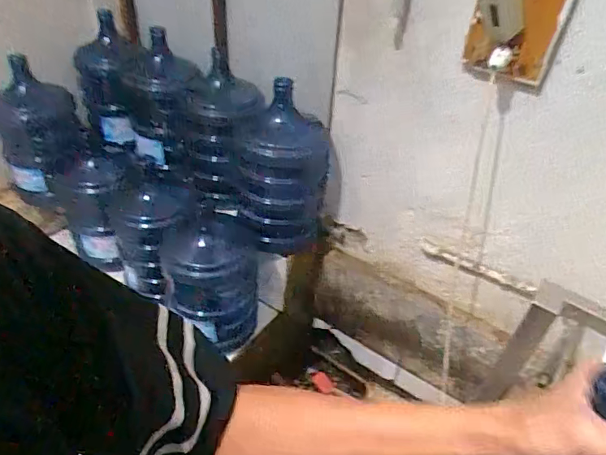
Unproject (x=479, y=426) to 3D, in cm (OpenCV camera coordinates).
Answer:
(12.2, 13.7, 32.8)

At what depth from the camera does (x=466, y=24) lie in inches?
39.52

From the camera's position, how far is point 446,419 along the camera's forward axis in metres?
0.343

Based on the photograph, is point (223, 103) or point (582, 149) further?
point (223, 103)

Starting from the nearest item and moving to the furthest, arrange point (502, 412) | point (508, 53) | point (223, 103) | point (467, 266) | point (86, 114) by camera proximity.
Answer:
point (502, 412), point (508, 53), point (467, 266), point (223, 103), point (86, 114)

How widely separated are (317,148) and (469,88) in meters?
0.507

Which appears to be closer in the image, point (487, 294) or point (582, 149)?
point (582, 149)

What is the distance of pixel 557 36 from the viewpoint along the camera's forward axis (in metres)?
0.921

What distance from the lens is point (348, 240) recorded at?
1528 mm

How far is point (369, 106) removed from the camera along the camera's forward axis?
1.303 metres

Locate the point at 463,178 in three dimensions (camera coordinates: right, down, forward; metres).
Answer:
(0.415, -0.127, 1.232)

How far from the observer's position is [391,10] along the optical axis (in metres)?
1.031

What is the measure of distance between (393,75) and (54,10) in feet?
3.602

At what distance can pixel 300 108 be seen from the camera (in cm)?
138.4

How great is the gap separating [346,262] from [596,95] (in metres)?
0.835

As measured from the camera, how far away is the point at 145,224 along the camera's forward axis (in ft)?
4.471

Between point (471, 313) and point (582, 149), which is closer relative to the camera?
point (582, 149)

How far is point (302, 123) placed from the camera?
1415 mm

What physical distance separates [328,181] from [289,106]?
26.1cm

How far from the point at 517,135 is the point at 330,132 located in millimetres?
523

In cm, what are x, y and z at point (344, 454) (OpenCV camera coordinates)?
(3.1, 17.2, 36.0)

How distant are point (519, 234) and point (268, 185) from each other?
2.179 ft

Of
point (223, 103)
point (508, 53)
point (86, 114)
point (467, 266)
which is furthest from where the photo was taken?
point (86, 114)
